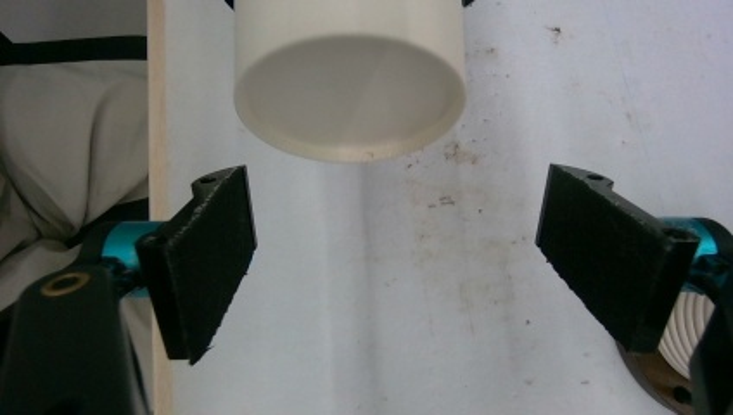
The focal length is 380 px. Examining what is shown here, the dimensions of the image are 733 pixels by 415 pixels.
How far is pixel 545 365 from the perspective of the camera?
20.9cm

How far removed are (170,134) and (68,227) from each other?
0.272 m

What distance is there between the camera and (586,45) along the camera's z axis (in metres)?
0.254

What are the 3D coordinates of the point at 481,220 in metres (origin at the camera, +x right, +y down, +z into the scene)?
(0.069, 0.008, 0.224)

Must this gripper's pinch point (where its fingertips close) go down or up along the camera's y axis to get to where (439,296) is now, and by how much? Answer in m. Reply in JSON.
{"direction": "down", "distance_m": 0.044}

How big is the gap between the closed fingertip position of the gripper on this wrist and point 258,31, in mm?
69

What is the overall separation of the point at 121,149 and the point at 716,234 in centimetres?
44.4

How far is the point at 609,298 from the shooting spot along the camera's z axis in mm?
83

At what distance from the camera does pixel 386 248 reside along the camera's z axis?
218 mm

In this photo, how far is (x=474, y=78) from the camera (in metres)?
0.244

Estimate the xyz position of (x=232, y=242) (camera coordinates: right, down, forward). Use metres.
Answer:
(-0.033, 0.009, 0.092)

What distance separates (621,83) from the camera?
0.249 metres

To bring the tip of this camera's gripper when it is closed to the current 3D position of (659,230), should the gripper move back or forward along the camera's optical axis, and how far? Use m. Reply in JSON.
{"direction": "back", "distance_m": 0.041}

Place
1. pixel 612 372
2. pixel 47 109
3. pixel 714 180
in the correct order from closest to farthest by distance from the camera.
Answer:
pixel 612 372 < pixel 714 180 < pixel 47 109

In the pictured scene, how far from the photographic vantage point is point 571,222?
0.095 meters

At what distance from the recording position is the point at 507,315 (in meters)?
0.213

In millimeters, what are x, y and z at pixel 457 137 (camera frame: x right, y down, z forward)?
(57, -43, 234)

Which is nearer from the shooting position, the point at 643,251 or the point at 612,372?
the point at 643,251

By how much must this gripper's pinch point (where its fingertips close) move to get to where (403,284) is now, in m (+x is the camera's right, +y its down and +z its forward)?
(0.013, 0.037, 0.102)

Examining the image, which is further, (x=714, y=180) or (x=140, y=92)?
(x=140, y=92)

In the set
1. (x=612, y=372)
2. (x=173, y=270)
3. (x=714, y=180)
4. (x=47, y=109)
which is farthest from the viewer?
(x=47, y=109)

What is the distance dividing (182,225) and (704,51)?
345 millimetres

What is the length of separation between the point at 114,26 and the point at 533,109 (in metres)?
0.907

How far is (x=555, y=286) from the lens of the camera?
0.218 metres

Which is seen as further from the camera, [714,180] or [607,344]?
[714,180]

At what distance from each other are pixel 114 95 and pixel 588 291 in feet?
1.424

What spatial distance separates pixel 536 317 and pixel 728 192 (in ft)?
0.496
